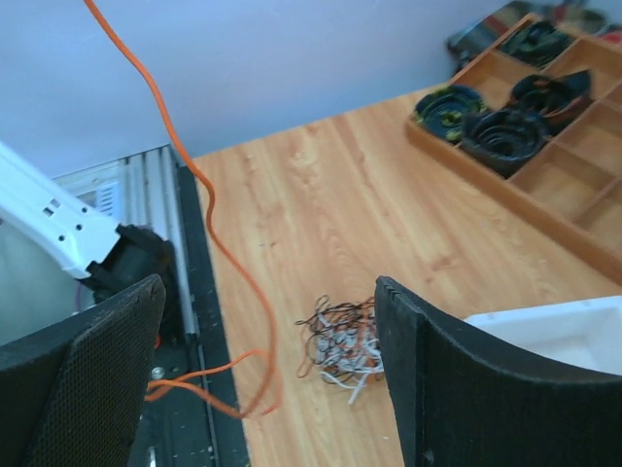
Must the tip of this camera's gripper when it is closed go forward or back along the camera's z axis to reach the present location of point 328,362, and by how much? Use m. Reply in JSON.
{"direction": "forward", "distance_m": 0.303}

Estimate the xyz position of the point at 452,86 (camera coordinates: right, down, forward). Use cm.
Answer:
(20.3, -21.2, 61.0)

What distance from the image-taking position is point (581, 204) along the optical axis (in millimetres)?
542

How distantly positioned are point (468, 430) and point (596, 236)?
1.796 feet

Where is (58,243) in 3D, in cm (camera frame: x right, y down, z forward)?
(-23.3, 1.0, 37.1)

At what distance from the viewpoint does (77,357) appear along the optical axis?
8.3 cm

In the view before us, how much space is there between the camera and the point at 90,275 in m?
0.390

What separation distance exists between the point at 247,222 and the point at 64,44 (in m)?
0.345

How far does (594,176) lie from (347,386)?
0.398 meters

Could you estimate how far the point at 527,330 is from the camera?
428 millimetres

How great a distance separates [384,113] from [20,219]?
0.548m

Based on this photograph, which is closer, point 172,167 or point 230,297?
point 230,297

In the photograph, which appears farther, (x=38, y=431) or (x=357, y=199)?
(x=357, y=199)

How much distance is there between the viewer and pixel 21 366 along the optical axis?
6.7 centimetres

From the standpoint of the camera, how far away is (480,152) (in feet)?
1.768

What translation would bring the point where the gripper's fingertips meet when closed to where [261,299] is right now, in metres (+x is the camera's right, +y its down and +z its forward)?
(-0.048, 0.065, 0.381)

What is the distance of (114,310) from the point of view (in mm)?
103

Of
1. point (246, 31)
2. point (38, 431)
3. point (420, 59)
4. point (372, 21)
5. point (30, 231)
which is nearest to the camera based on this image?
point (38, 431)

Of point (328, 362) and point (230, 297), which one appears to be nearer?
point (328, 362)

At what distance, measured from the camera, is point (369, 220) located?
58.4 centimetres

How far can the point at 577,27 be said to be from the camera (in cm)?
64.8

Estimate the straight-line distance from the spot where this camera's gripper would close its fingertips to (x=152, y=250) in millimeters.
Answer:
319

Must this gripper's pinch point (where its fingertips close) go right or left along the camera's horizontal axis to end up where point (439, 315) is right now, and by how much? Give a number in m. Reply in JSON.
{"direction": "right", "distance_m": 0.047}

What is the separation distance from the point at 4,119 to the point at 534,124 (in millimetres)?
741

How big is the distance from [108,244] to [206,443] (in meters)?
0.235

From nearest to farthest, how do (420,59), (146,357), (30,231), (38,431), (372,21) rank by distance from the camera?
1. (38,431)
2. (146,357)
3. (30,231)
4. (372,21)
5. (420,59)

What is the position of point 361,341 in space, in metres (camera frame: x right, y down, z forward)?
(0.051, 0.110, 0.431)
